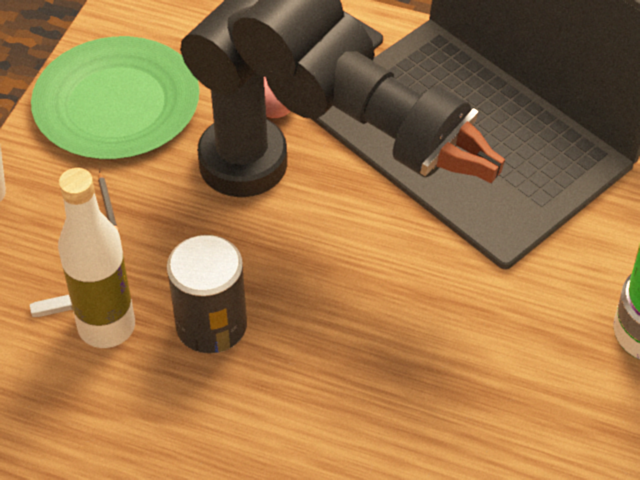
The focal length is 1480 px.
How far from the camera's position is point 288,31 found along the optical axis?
1397mm

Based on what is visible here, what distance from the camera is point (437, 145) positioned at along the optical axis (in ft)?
4.60

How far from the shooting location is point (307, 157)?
1.68 meters

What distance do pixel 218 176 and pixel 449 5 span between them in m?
0.36

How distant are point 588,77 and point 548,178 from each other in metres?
0.12

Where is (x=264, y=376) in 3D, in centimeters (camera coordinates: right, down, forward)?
(-5.6, 13.8, 149.9)

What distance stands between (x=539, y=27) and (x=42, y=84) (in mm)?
579

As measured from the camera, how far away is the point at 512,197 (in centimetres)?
162.5

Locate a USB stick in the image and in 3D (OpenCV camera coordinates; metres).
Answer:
(51, 306), at (-0.280, 0.069, 1.543)

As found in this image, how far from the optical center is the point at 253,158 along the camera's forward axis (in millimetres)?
1624

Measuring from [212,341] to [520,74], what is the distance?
0.51 metres

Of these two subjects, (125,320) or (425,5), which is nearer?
(125,320)

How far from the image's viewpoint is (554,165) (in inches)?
65.08

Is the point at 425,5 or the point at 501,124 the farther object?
the point at 425,5

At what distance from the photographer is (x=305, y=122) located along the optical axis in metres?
1.71

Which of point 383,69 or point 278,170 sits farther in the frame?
point 278,170

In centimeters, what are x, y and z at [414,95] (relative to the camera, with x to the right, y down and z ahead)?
(9.0, -13.8, 141.7)

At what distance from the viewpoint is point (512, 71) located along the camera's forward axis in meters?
1.73

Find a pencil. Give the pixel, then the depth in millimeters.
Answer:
(107,200), 1633 millimeters
